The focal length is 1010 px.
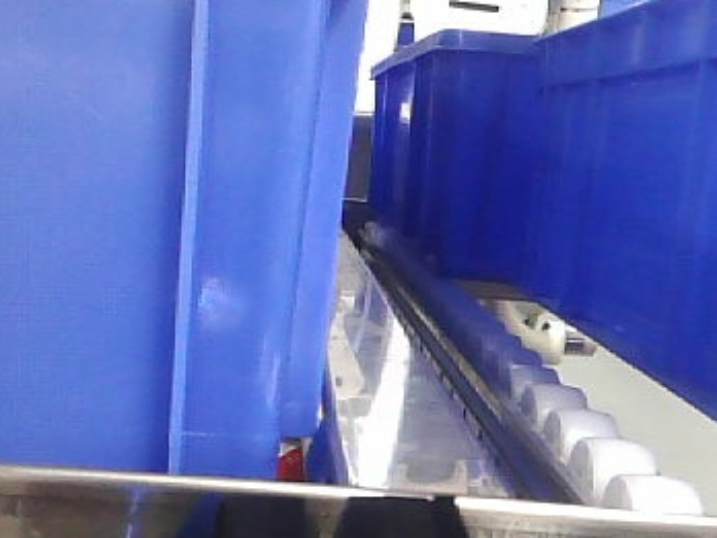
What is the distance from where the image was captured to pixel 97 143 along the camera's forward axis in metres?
0.21

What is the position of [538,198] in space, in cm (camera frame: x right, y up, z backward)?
(10.7, 4.2, -60.4)

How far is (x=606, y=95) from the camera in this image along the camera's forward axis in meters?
0.50

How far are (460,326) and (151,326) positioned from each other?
14.15 inches

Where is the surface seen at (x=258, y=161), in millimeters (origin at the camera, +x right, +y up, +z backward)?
(-22, 24, -222)

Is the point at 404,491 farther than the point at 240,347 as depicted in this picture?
Yes

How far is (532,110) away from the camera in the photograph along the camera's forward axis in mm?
627

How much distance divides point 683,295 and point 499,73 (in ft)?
1.01

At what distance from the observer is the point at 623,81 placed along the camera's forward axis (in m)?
0.47

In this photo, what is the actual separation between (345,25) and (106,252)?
3.41 inches

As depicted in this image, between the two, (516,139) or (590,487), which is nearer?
(590,487)

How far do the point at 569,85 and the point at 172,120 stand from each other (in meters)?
0.38

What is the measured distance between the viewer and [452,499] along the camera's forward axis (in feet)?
0.35

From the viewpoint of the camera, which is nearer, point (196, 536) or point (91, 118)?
point (196, 536)

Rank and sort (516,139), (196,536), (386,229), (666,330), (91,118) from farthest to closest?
1. (386,229)
2. (516,139)
3. (666,330)
4. (91,118)
5. (196,536)

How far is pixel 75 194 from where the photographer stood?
21.5cm

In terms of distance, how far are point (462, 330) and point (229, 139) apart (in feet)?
1.19

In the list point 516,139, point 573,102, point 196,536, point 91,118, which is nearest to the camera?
point 196,536

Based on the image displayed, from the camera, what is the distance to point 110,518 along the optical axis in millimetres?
227

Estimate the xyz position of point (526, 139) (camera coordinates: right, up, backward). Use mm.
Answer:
(106, 83, -639)

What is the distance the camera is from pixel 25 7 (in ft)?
0.68

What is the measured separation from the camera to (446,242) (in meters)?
0.67

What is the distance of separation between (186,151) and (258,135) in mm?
17
